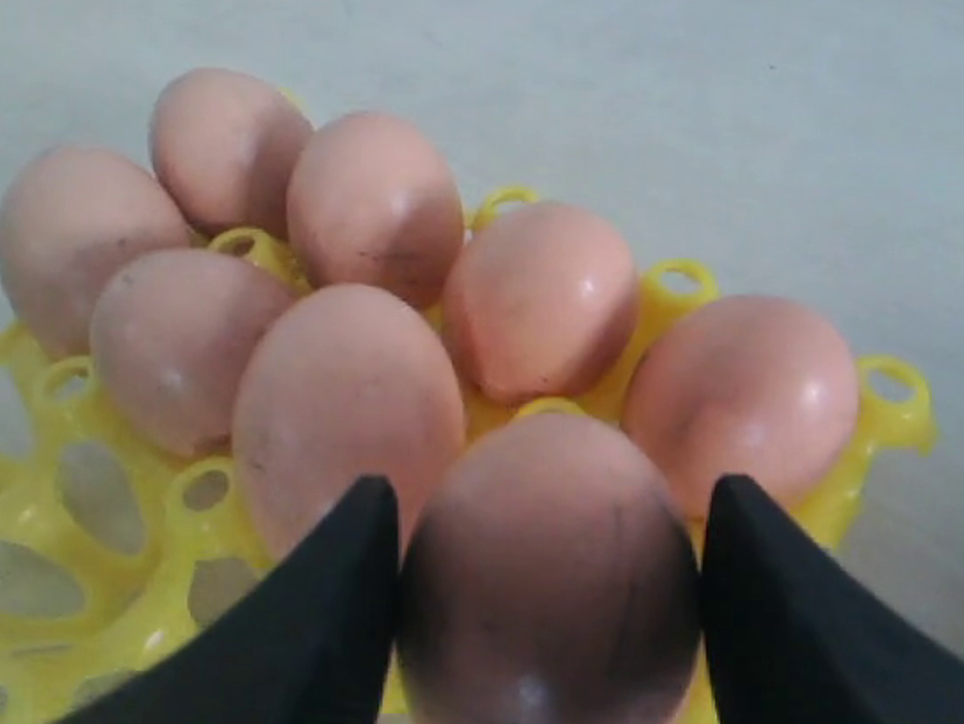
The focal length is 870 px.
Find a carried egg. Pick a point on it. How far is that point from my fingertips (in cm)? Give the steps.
Where the fingertips would meet: at (555, 540), depth ≈ 12.0 cm
Carried egg: at (548, 630), depth ≈ 9.6 cm
Ahead = object depth − fingertip depth = 9.6 − 12.0 = -2.4 cm
Right of the fingertips ≈ -0.1 cm
Down from the fingertips ≈ 0.3 cm
Total distance = √(ahead² + right² + down²) = √((-2.4)² + (-0.1)² + 0.3²) = 2.4 cm
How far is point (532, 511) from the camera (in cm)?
10.1
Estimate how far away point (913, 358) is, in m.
0.228
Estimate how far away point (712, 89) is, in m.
0.307
